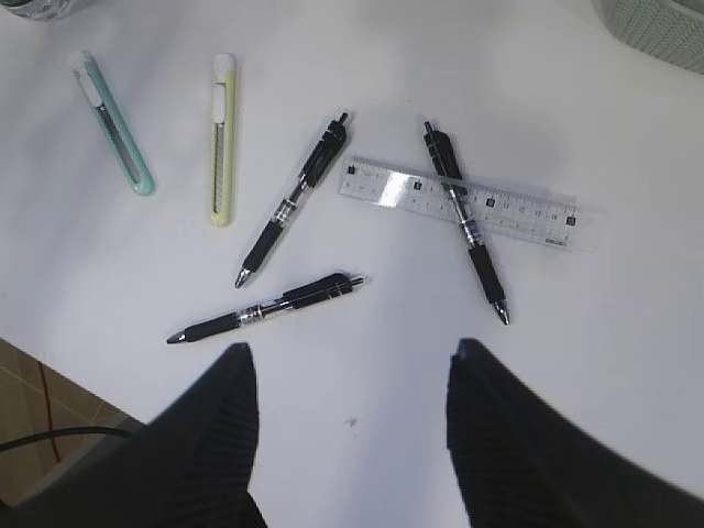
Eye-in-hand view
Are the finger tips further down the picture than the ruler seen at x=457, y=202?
Yes.
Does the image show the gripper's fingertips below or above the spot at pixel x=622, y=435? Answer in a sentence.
The gripper's fingertips appear above the spot at pixel x=622, y=435 in the image.
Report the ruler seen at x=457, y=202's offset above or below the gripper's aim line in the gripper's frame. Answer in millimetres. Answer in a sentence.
Move the gripper 53 mm down.
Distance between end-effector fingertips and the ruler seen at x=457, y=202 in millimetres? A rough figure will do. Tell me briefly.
Around 258 mm, I'd say.
